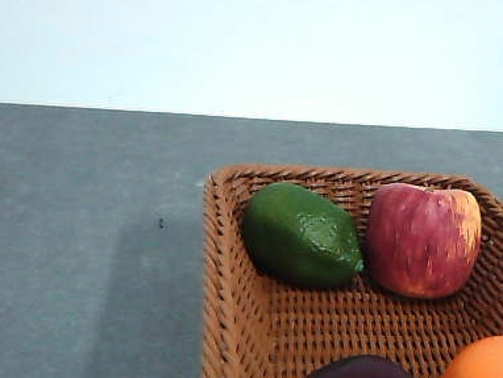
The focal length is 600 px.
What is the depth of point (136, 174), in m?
0.528
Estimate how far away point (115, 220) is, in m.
0.451
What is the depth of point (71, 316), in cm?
34.5
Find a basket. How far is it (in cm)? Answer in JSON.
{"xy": [271, 331], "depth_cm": 33.6}
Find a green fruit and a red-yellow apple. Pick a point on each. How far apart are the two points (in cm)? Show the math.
Green fruit: at (300, 237), depth ≈ 34.9 cm
Red-yellow apple: at (423, 231), depth ≈ 34.0 cm
Offset in the image plane ≈ 7.0 cm
Depth offset = 34.9 - 34.0 = 0.9 cm
Straight-line distance = sqrt(offset in the image plane^2 + depth offset^2) = sqrt(7.0^2 + 0.9^2) = 7.1 cm
